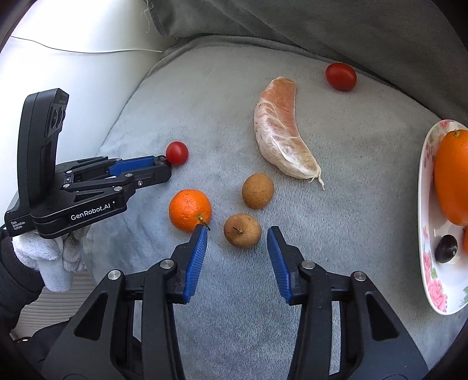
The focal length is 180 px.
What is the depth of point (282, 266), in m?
0.078
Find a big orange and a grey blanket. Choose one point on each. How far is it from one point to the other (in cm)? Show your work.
Big orange: pixel (190, 207), depth ≈ 13.6 cm
Grey blanket: pixel (236, 329), depth ≈ 11.7 cm
Difference across the image ≈ 11.1 cm
Depth difference = 13.6 - 11.7 = 1.9 cm
Straight-line distance = √(difference across the image² + depth difference²) = √(11.1² + 1.9²) = 11.3 cm
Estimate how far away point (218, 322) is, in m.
0.123
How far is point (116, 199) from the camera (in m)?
0.111
